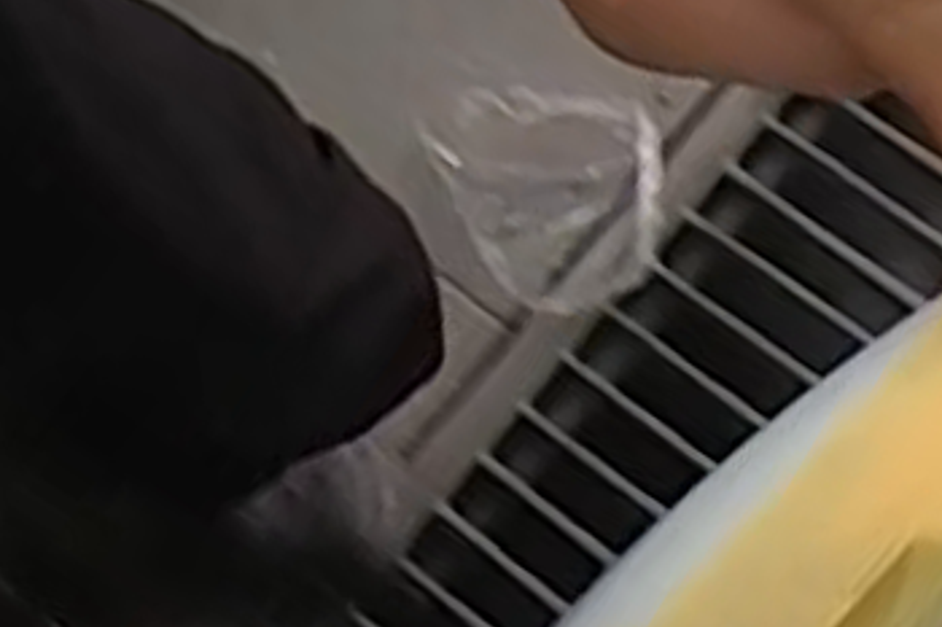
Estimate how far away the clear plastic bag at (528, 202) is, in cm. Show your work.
Opposite edges: (430, 169), (665, 169)
Real span ≈ 14.9 cm
Span in pixels = 665 − 430 = 235 px
Focal length ≈ 1810 px
Depth = focal length × real span / span in pixels = 1810 × 14.9 / 235 = 114.8 cm
